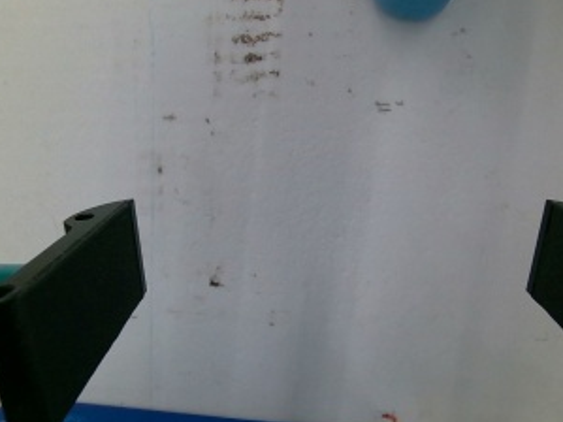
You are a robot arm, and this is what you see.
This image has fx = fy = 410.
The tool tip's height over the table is 128 mm.
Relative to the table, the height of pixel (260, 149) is 0 mm.
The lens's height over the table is 241 mm.
